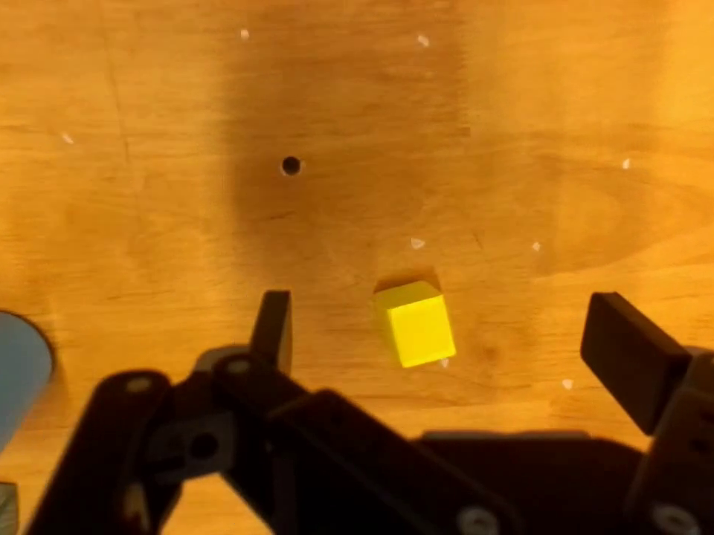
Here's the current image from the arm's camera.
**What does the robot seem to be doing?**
Getting ready to grasp an object

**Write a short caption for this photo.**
A yellow block sits on a wooden surface between the dark fingers of a gripper.

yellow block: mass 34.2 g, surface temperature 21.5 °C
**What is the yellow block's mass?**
The yellow block's mass is 34.2 g.

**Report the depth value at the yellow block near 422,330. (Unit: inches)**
11 in

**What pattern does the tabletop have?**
Wood grain with small pale specks

